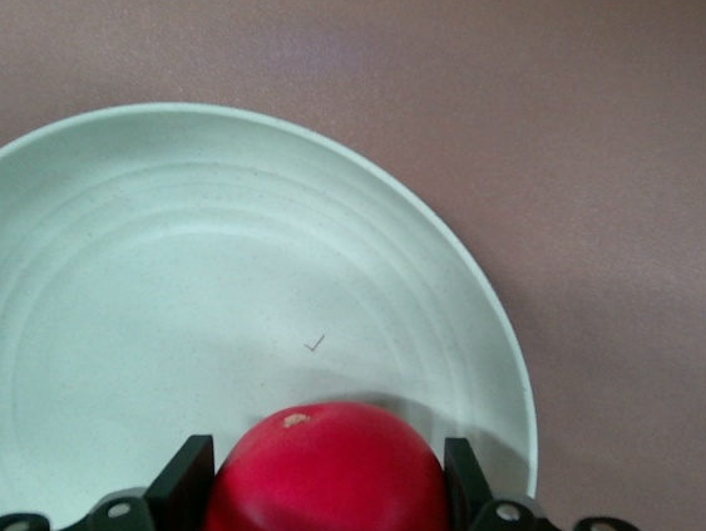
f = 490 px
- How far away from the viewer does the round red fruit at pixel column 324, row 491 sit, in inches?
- It's about 4.4 inches away.
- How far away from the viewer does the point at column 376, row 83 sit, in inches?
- It's about 6.5 inches away.
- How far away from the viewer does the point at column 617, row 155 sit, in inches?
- It's about 6.4 inches away.
